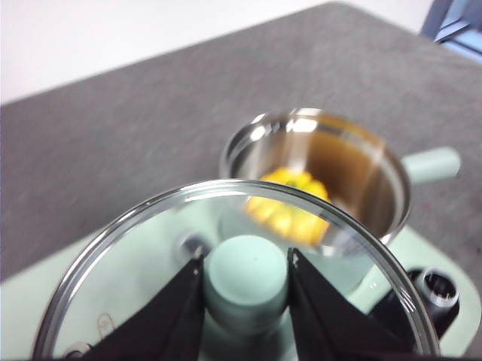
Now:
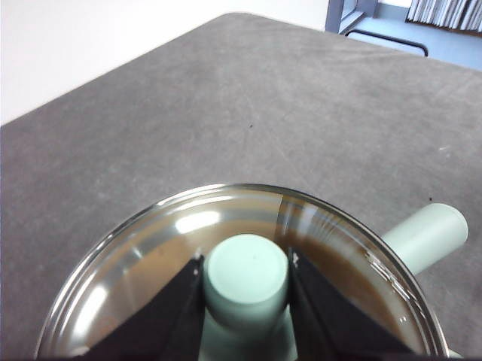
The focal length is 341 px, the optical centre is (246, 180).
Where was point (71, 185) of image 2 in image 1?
[197, 106]
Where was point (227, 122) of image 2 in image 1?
[313, 88]
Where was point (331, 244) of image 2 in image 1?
[369, 149]
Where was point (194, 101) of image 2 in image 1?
[291, 67]
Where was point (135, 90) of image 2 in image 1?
[247, 51]
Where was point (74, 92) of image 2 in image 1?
[203, 43]
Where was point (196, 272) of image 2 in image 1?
on the gripper
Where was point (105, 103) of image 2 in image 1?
[224, 56]
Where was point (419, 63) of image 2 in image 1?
out of view
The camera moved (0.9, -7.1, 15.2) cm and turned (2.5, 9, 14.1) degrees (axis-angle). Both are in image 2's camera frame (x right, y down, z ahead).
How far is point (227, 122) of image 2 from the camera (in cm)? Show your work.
Same point in image 1: (313, 88)
Lens distortion: small
With the camera's turn undone = (313, 88) rotated by (-2.5, -9, -14.1) degrees = (237, 98)
Shift in y = 98 - 122 = -24 px
Pixels from centre = 98 - 180 = -82 px
Depth = (focal length * move down - pixels from centre * move ahead) / shift = (341 * (-7.1) - (-82) * 15.2) / (-24) = (-2421.1 - (-1246.4)) / (-24) = -1174.7 / (-24) = 48.9 cm
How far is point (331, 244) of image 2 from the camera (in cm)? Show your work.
Same point in image 1: (369, 149)
Lens distortion: small
With the camera's turn undone = (369, 149) rotated by (-2.5, -9, -14.1) degrees = (303, 143)
Shift in y = 143 - 244 = -101 px
Pixels from centre = 143 - 180 = -37 px
Depth = (focal length * move down - pixels from centre * move ahead) / shift = (341 * (-7.1) - (-37) * 15.2) / (-101) = (-2421.1 - (-562.4)) / (-101) = -1858.7 / (-101) = 18.4 cm
